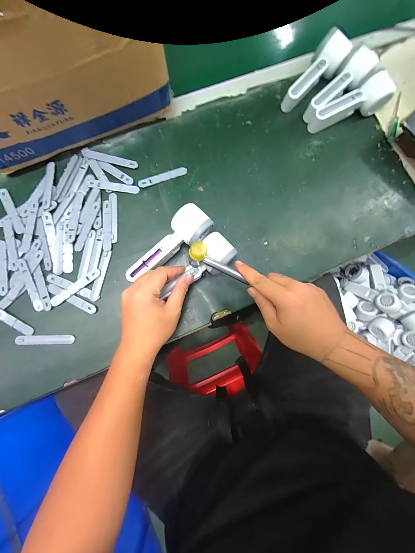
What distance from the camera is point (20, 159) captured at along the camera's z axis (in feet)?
1.221

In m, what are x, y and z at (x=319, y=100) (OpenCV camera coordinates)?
(0.213, -0.336, 0.413)

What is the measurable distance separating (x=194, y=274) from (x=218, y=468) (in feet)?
0.905

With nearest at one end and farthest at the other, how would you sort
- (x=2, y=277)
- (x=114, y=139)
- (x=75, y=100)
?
(x=75, y=100), (x=2, y=277), (x=114, y=139)

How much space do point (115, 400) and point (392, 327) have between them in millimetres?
831

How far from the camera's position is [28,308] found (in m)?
0.370

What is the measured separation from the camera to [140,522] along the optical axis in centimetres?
52.4

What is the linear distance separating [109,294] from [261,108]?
477mm

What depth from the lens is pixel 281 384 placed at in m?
0.442

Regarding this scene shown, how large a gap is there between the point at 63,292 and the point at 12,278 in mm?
94

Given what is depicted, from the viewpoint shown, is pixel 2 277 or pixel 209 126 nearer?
pixel 2 277

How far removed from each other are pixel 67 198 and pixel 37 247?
10.3 cm

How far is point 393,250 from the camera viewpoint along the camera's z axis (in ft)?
4.330

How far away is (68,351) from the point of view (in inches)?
14.35

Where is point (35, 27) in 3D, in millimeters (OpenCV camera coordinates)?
(-182, -264, 229)

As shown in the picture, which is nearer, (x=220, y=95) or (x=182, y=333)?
(x=182, y=333)

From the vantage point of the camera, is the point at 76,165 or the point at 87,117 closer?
the point at 87,117

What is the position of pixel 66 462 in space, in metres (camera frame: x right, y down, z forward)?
(-0.160, 0.212, 0.246)

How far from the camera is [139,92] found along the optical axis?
1.140 ft

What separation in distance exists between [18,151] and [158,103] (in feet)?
0.807

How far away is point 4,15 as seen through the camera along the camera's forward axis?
0.699 ft

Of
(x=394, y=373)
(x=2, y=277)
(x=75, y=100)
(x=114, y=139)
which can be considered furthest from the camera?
(x=114, y=139)

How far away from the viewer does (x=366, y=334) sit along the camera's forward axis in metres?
0.736
